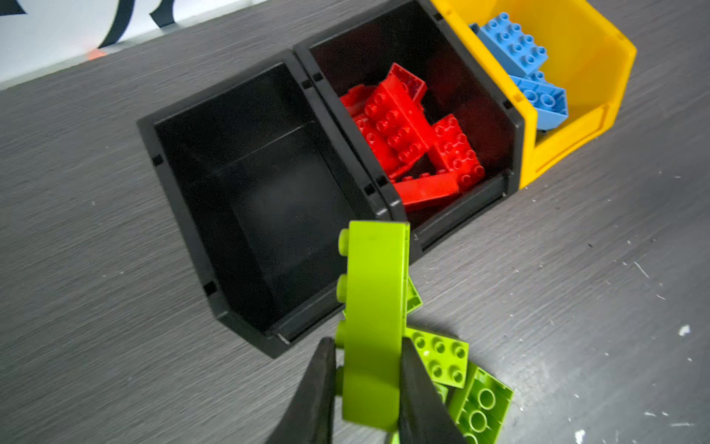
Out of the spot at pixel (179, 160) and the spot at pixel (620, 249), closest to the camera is the spot at pixel (179, 160).
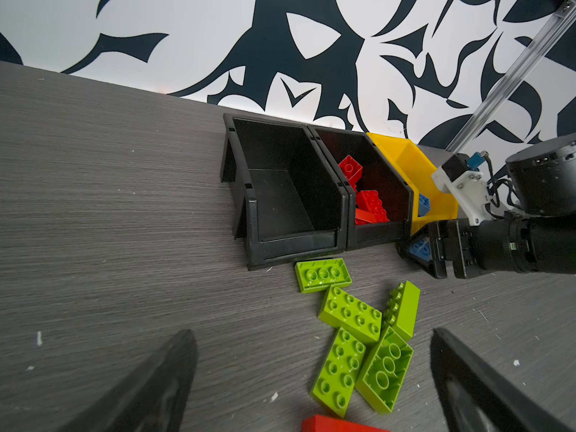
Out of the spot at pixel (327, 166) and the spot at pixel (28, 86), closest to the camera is the spot at pixel (327, 166).
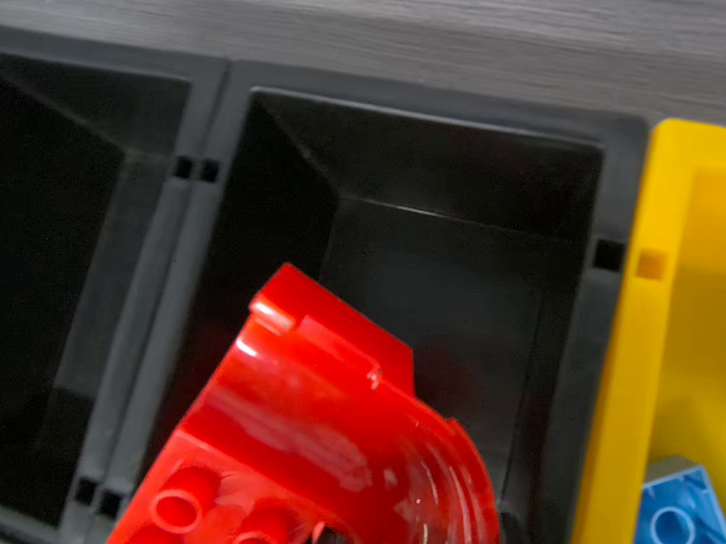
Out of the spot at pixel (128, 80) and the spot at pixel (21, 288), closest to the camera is the spot at pixel (128, 80).
